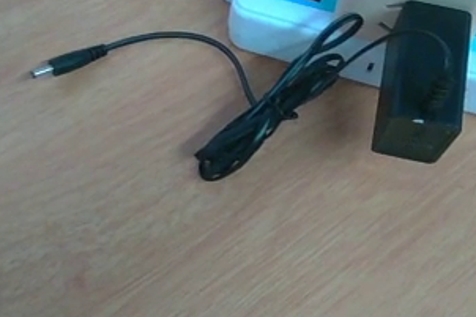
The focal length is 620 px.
Input: If something were placed exactly halfway between the small black adapter at (421, 79) and the socket at (289, 19), would it appear to the right of the small black adapter at (421, 79)?
Output: no
Input: Scanning this photo from top to bottom, which do you reach first, the thin black lead at (260, 119) or the socket at (289, 19)?
Output: the socket
Input: Which side of the small black adapter at (421, 79) needs a block so the thin black lead at (260, 119) can't slide sideways into it, right or left, from the camera's view?
Output: left
